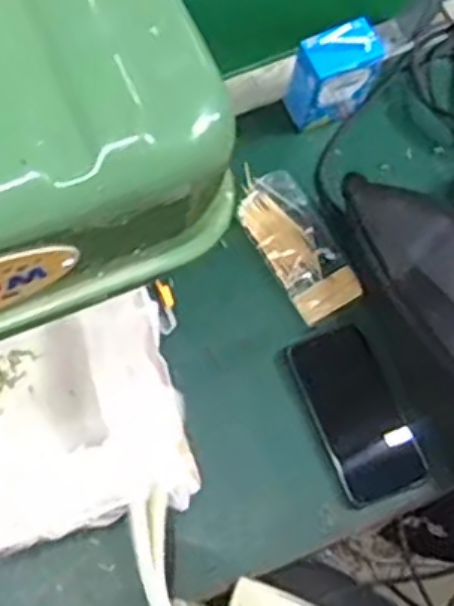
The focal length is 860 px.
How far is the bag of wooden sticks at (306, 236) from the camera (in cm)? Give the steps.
Edges: (245, 167), (340, 311)
Physical size across the view ≈ 16.0 cm
Size in pixels = √((340 - 245)² + (311 - 167)²) = 173 px
Distance = focal length · physical size / size in pixels = 860 · 16.0 / 173 = 79.5 cm
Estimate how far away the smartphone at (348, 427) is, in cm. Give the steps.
Edges: (322, 332), (393, 496)
Physical size across the view ≈ 15.4 cm
Size in pixels = √((393 - 322)² + (496 - 332)²) = 179 px
Distance = focal length · physical size / size in pixels = 860 · 15.4 / 179 = 74.0 cm
